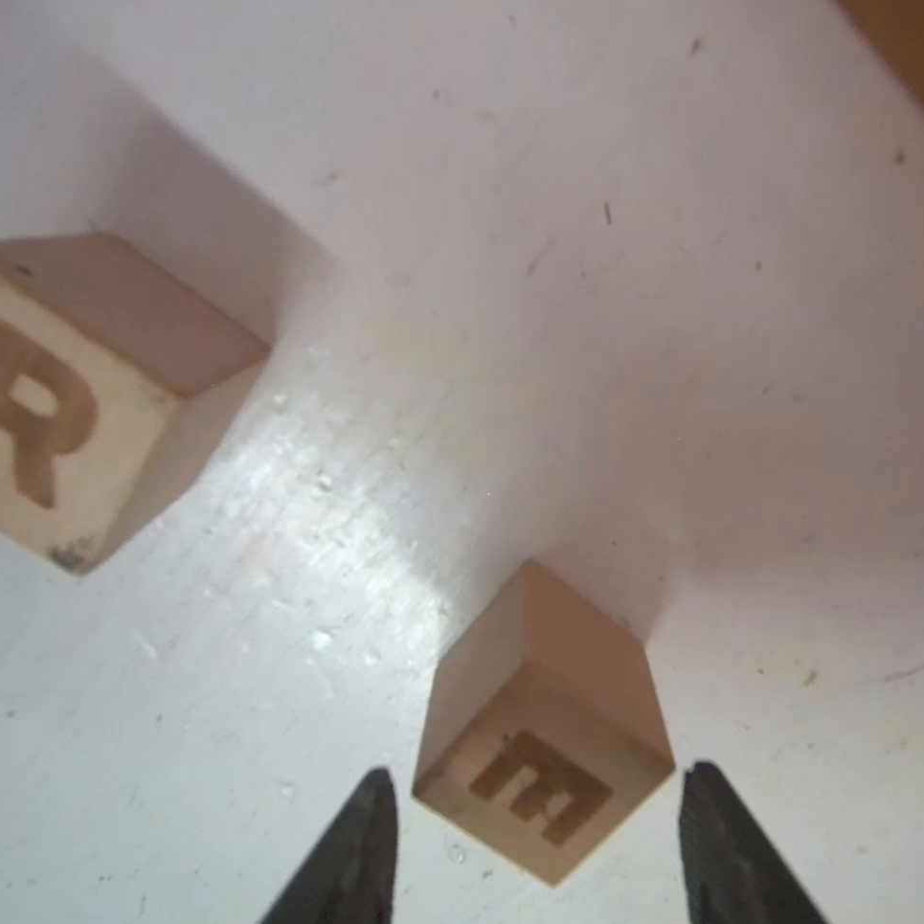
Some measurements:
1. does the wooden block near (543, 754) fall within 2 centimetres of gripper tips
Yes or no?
yes
